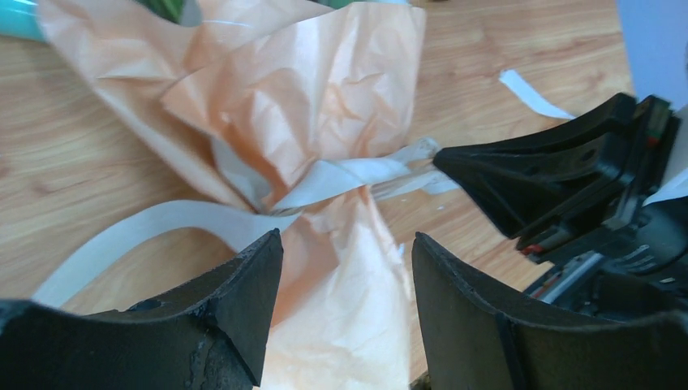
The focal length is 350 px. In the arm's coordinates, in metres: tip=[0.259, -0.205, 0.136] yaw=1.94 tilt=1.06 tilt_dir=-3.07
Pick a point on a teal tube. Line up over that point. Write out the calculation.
Teal tube: pixel (22, 24)
Where the gripper would land: (290, 236)
Offset right in the image ~ -0.143 m
Offset up in the image ~ 0.111 m
Image right, in the arm's axes = (cos(yaw), sin(yaw)) = (cos(1.94), sin(1.94)) = (-0.361, 0.933)
Image up, in the arm's axes = (-sin(yaw), cos(yaw)) = (-0.933, -0.361)
Move = offset right * image right + offset up * image up = -0.143 * (-0.361, 0.933) + 0.111 * (-0.933, -0.361) = (-0.052, -0.173) m
Goal = tip + move = (0.259, -0.205) + (-0.052, -0.173) = (0.207, -0.378) m
Length of the move = sqrt((-0.052)**2 + (-0.173)**2) = 0.181 m
Lined up already (within 0.02 m)? 0.181 >= 0.02, so no
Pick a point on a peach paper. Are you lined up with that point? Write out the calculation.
Peach paper: pixel (280, 81)
Where the gripper would land: (290, 236)
Offset right in the image ~ -0.015 m
Offset up in the image ~ 0.087 m
Image right, in the arm's axes = (cos(yaw), sin(yaw)) = (cos(1.94), sin(1.94)) = (-0.361, 0.933)
Image up, in the arm's axes = (-sin(yaw), cos(yaw)) = (-0.933, -0.361)
Move = offset right * image right + offset up * image up = -0.015 * (-0.361, 0.933) + 0.087 * (-0.933, -0.361) = (-0.076, -0.045) m
Goal = tip + move = (0.259, -0.205) + (-0.076, -0.045) = (0.183, -0.250) m
Length of the move = sqrt((-0.076)**2 + (-0.045)**2) = 0.088 m
Lined up (within 0.02 m)? 0.088 >= 0.02, so no
